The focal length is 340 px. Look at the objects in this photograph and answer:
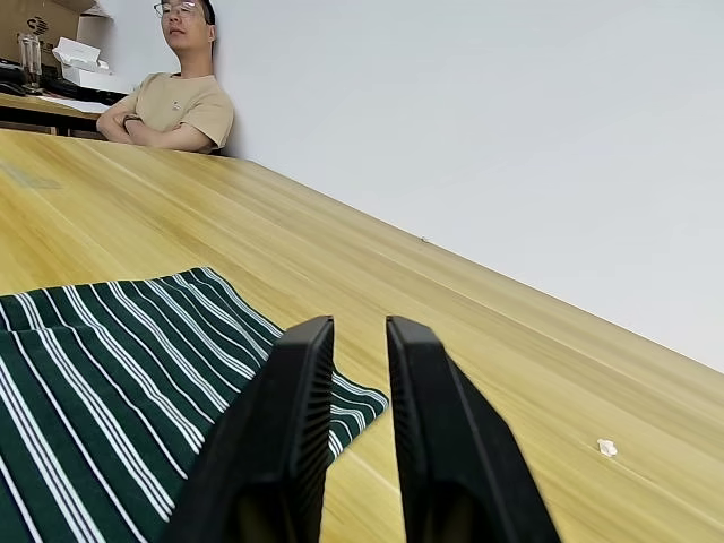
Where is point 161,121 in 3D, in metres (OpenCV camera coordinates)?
(-0.605, -0.513, 1.030)

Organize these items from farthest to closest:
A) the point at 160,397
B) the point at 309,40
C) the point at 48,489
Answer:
the point at 309,40 → the point at 160,397 → the point at 48,489

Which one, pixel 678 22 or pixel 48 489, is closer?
pixel 48 489

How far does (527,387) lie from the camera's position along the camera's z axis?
374 mm

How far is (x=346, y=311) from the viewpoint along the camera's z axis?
1.374ft

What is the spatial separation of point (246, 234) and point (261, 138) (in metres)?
0.579

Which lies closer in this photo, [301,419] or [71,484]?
[301,419]

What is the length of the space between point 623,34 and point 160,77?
3.981 feet

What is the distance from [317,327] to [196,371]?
22.4 centimetres

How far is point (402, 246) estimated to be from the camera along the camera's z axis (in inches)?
27.66

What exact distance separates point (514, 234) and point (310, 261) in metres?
0.424

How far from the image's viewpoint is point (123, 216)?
482mm

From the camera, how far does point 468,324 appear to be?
1.552 ft

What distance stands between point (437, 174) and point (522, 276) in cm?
28.0

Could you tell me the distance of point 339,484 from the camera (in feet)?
0.725

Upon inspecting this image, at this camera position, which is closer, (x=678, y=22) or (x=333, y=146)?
(x=678, y=22)

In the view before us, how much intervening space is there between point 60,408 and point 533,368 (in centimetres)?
44.2

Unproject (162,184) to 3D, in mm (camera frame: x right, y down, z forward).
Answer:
(-371, -199, 635)

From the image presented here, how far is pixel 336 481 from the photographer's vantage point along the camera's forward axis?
0.222 meters

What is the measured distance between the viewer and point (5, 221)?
388 millimetres

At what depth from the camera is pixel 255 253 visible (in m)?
0.492

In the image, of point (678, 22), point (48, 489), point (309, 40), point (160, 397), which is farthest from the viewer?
point (309, 40)

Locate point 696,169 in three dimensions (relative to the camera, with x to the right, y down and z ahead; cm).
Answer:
(51.9, -19.3, 52.8)
